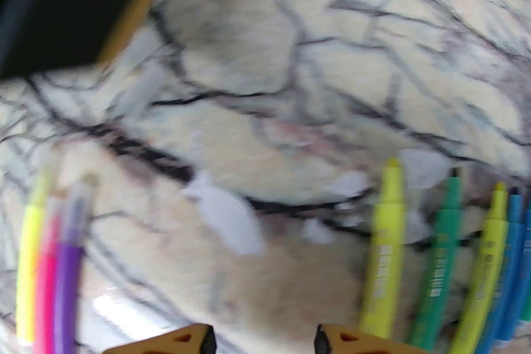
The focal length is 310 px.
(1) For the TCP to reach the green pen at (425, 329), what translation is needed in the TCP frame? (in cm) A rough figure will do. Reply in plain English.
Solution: 8 centimetres to the right, 6 centimetres down and 2 centimetres forward to reach the green pen at (425, 329).
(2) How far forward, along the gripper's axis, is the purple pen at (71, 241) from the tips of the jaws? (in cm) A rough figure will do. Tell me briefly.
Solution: 5 centimetres ahead.
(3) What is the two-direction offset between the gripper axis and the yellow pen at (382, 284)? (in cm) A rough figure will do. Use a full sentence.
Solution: Move the gripper 5 centimetres to the right and 3 centimetres down.
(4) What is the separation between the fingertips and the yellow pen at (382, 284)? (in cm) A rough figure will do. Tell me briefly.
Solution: About 7 centimetres from the yellow pen at (382, 284).
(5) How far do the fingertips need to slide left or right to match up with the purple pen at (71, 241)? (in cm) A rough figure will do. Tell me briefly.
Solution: 11 centimetres to the left, roughly.
